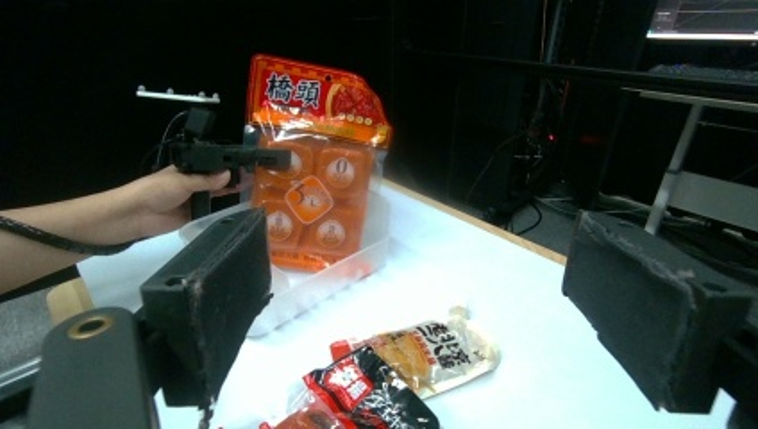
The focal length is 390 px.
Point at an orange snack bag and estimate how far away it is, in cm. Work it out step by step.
Location: (313, 106)
Opposite edges: (304, 268), (324, 69)
Span in pixels = sqrt((324 - 304)^2 + (268 - 69)^2) = 200 px
Actual span ≈ 25.9 cm
Distance = focal length * actual span / span in pixels = 390 * 25.9 / 200 = 50.5 cm
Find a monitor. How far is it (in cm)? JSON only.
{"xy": [687, 20], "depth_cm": 126.4}
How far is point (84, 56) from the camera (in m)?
1.01
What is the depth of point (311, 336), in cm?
42.3
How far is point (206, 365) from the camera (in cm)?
6.9
